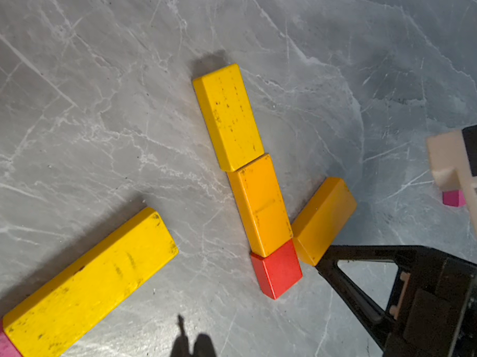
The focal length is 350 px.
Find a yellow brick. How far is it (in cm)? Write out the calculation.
Location: (326, 214)
Edges: (297, 253), (346, 187)
Size in the image = √((346 - 297)² + (253 - 187)²) = 82 px
Real size ≈ 6.5 cm
Distance from the camera = focal length · real size / size in the image = 350 · 6.5 / 82 = 27.7 cm
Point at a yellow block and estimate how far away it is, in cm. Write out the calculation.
Location: (72, 303)
Edges: (73, 263), (110, 310)
Size in the image = √((110 - 73)² + (310 - 263)²) = 60 px
Real size ≈ 3.1 cm
Distance from the camera = focal length · real size / size in the image = 350 · 3.1 / 60 = 18.1 cm
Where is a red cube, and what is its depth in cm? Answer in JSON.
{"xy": [277, 270], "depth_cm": 24.5}
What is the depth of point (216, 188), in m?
0.235
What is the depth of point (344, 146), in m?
0.293
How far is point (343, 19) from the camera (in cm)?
28.7
